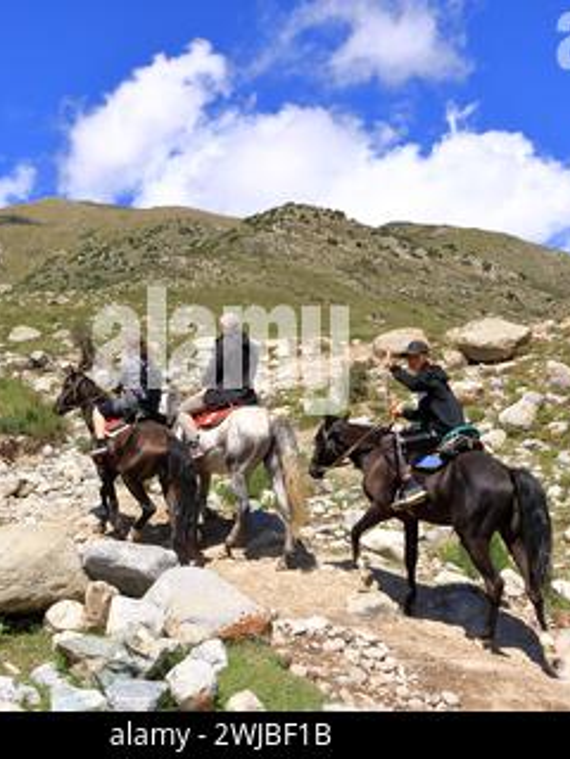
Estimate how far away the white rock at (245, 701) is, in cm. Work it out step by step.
Edge pixels: (223, 706), (265, 706)
Actual size ~ 33.1 cm
Size in the image = 265 - 223 = 42 px
Focal length ~ 810 px
Distance = focal length * actual size / size in the image = 810 * 33.1 / 42 = 638.4 cm
